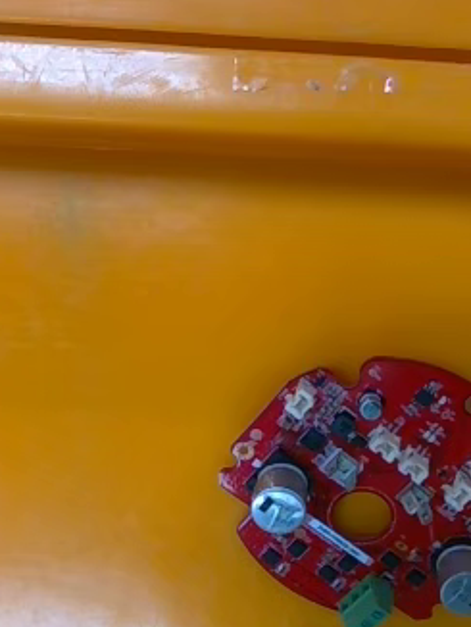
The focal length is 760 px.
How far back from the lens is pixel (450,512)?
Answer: It's about 22 cm away.
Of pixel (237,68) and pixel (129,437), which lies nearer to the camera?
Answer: Pixel (237,68) is closest.
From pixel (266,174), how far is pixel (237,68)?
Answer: Approximately 7 cm.
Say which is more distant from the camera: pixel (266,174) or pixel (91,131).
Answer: Pixel (266,174) lies farther out.
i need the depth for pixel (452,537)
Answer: Close to 23 cm.
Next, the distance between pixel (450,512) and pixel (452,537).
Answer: About 1 cm apart.
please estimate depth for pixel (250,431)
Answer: Somewhere near 22 cm.
